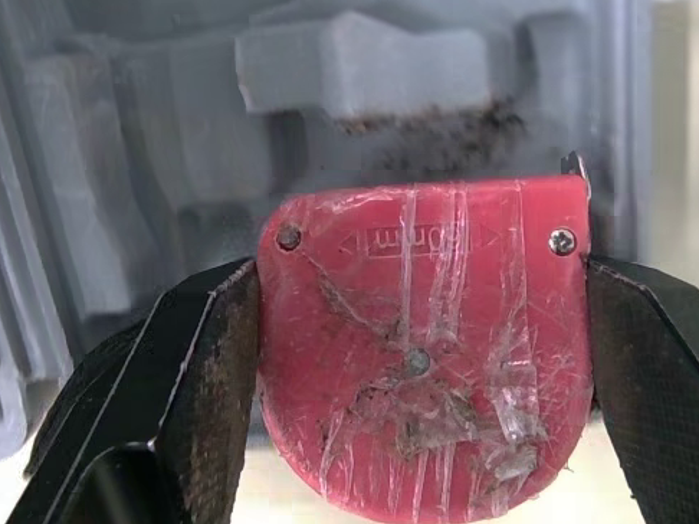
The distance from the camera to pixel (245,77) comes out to 4.1 in.
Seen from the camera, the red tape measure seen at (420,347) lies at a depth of 3.7 in.
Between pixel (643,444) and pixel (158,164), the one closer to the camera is pixel (643,444).
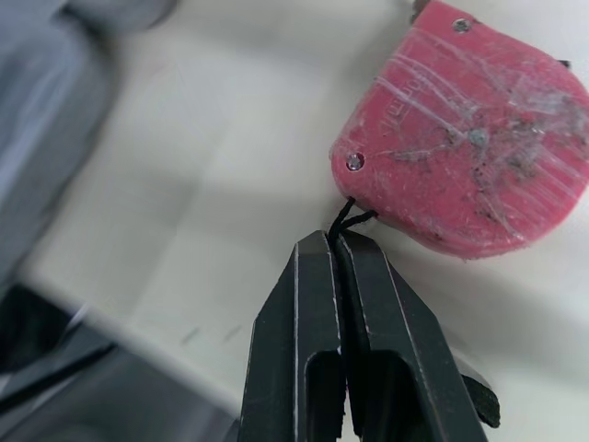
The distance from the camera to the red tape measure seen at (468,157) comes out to 3.2 in.
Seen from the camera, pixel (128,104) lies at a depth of 4.7 in.
